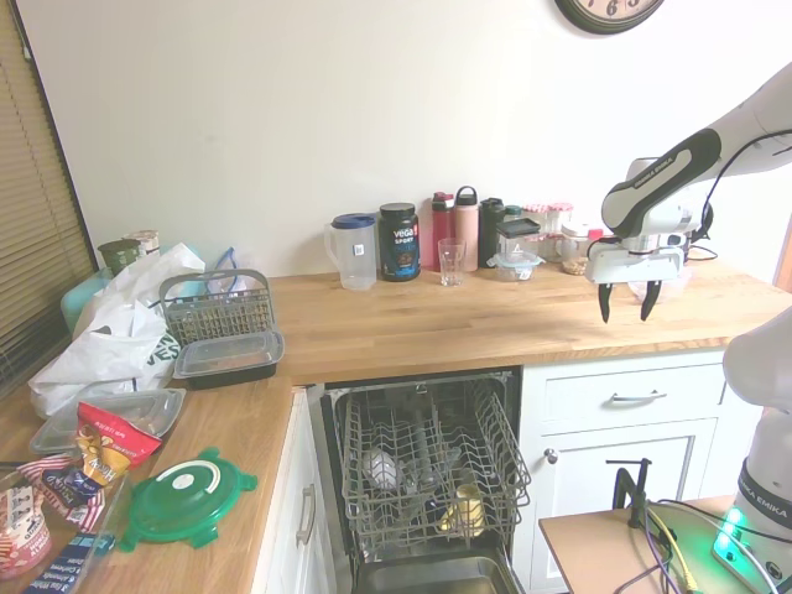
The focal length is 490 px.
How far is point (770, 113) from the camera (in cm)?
63.6
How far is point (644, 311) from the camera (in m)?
1.078
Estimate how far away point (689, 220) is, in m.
0.865
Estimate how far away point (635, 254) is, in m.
0.997
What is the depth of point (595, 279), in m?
1.023
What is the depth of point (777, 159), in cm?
66.9
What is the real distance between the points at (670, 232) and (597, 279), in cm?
17.7
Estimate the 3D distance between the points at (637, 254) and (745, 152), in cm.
33.7
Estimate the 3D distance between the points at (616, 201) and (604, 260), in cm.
17.7
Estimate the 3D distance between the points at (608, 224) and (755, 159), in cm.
24.9
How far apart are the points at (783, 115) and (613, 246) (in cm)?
41.3
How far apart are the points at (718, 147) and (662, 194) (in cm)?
10.5
